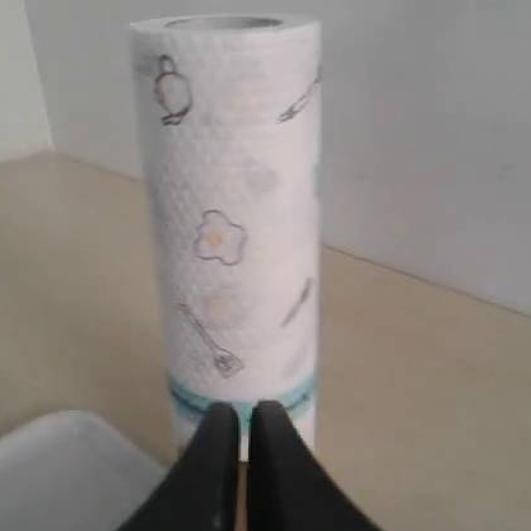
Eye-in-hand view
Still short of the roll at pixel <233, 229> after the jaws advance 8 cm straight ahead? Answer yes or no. Yes
